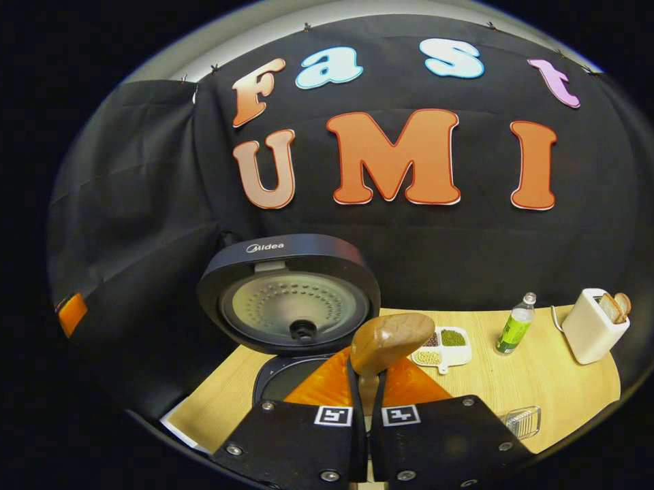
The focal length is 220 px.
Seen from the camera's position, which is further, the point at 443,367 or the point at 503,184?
the point at 503,184

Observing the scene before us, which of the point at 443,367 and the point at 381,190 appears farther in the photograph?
the point at 381,190

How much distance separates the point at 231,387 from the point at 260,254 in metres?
0.568

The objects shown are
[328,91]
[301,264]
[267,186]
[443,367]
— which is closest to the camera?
[301,264]

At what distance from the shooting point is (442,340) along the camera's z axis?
0.481 meters

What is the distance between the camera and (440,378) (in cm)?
36.6

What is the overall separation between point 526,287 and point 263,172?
3.547ft

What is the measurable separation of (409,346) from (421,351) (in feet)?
1.649

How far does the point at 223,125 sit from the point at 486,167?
1069mm

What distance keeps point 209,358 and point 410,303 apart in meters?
0.998

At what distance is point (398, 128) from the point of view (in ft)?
1.680

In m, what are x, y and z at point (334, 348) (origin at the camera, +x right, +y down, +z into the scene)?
(0.006, 0.195, 0.324)

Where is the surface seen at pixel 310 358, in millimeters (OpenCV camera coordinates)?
(-35, 219, 325)

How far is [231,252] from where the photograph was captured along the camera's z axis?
0.648 feet

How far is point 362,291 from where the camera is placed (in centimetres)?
22.9

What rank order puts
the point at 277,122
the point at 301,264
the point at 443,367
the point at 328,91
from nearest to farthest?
the point at 301,264, the point at 443,367, the point at 328,91, the point at 277,122

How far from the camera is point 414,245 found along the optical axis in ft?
2.082

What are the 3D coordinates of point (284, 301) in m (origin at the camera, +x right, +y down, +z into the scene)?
(-0.054, 0.078, 0.258)

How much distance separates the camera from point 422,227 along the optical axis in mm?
605

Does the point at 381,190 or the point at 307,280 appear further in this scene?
the point at 381,190

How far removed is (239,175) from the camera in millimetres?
890

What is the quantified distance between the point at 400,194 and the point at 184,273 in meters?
0.920

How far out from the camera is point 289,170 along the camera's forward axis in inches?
28.44
